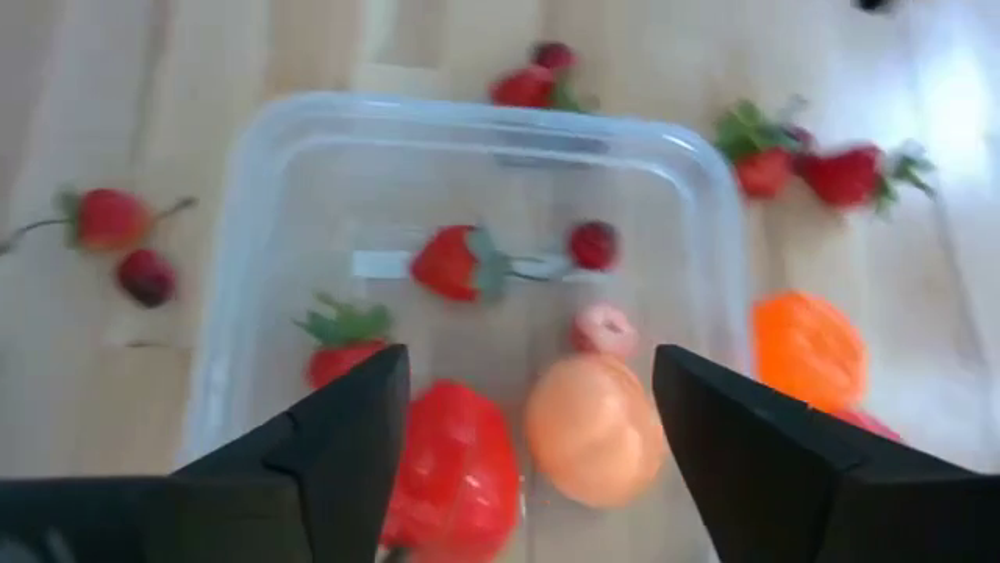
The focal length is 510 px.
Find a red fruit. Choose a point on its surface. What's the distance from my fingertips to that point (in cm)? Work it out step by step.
Where the fingertips would meet: pixel (548, 367), depth ≈ 10.9 cm
Red fruit: pixel (147, 280), depth ≈ 20.2 cm
Forward = object depth - fingertip depth = 20.2 - 10.9 = 9.3 cm
Right of the fingertips ≈ -15.1 cm
Down from the fingertips ≈ -1.8 cm
Straight-line distance = sqrt(forward^2 + right^2 + down^2) = sqrt(9.3^2 + (-15.1)^2 + (-1.8)^2) = 17.8 cm
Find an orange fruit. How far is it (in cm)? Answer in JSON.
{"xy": [810, 344], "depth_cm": 20.4}
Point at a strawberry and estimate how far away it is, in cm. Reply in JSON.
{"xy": [766, 166], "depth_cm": 23.4}
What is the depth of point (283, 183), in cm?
22.9
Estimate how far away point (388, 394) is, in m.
0.086
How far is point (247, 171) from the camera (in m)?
0.165
